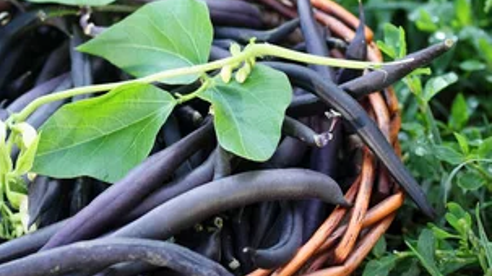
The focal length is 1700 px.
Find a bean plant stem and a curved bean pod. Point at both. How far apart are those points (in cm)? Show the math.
Bean plant stem: at (198, 70), depth ≈ 63.9 cm
Curved bean pod: at (163, 221), depth ≈ 61.2 cm
Gap in the image plane ≈ 5.5 cm
Depth gap = 63.9 - 61.2 = 2.7 cm
Distance = √(gap in the image plane² + depth gap²) = √(5.5² + 2.7²) = 6.1 cm
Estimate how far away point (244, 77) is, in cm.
64.2
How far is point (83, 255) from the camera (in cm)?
60.0
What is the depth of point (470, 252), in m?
0.662
